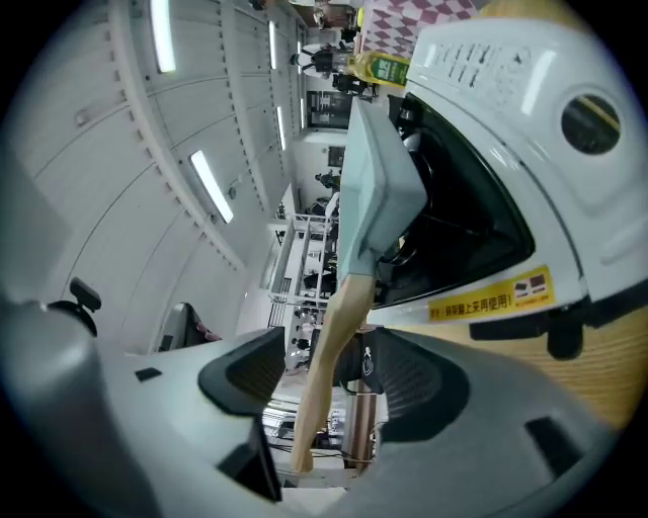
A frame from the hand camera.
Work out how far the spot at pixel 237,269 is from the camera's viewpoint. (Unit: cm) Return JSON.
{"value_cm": 319.9}
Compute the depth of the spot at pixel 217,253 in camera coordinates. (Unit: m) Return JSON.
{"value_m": 2.480}
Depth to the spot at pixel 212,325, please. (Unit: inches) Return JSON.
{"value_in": 91.8}
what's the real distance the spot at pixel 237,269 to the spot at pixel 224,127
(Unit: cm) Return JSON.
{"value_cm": 289.7}
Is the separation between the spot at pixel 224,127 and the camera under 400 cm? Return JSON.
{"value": true}
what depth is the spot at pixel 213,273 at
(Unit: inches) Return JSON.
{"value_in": 94.3}
